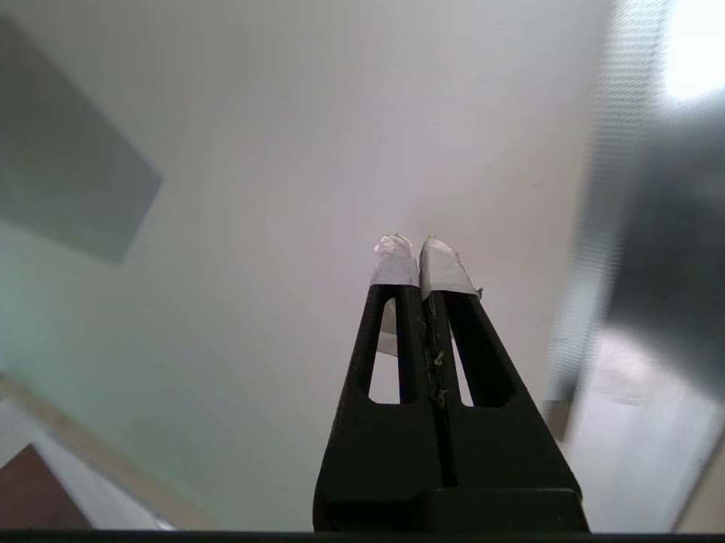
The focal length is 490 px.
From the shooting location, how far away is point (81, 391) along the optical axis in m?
0.467

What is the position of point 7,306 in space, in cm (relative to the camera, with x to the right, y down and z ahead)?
(-33.6, 3.3, 46.6)

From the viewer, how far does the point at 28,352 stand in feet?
1.605

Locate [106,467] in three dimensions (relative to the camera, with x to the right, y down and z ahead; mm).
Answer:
(-241, 185, 462)

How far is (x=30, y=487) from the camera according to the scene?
0.612m

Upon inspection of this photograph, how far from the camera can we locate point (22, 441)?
591 millimetres

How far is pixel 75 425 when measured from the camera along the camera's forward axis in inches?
18.97

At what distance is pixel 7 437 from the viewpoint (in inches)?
22.55

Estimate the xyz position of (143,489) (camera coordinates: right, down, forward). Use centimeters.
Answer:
(-20.6, 20.6, 46.2)

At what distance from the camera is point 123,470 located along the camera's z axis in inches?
18.33

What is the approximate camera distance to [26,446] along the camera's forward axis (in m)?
0.596

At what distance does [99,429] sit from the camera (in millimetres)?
481
